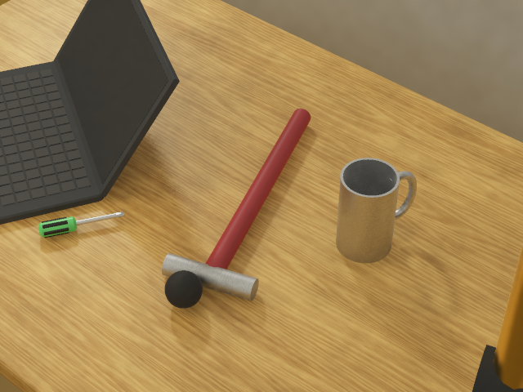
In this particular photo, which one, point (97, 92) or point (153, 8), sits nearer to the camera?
point (97, 92)

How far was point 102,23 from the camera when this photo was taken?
1.384 m

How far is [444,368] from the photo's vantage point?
43.11 inches

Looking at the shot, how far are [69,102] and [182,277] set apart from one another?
394 millimetres

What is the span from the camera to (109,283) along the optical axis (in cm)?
118.5

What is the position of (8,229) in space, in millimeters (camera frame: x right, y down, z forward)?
(-310, 41, 1251)

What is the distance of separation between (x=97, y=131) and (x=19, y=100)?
16.3 centimetres

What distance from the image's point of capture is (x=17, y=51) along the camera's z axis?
59.95 inches

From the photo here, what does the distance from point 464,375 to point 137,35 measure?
1.907 ft

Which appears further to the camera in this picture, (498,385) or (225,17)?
(225,17)

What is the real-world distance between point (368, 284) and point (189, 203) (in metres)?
0.255

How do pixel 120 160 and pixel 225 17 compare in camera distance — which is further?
pixel 225 17

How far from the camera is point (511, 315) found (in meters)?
0.784

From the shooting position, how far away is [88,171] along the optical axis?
130.9cm

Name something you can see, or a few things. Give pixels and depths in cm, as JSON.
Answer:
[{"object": "laptop", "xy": [81, 111], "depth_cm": 137.4}, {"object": "hammer", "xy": [243, 221], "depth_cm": 122.5}]

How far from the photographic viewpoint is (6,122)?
1381mm

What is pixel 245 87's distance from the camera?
4.781ft

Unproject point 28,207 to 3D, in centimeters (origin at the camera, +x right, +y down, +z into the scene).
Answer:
(-28.8, 1.4, 126.2)
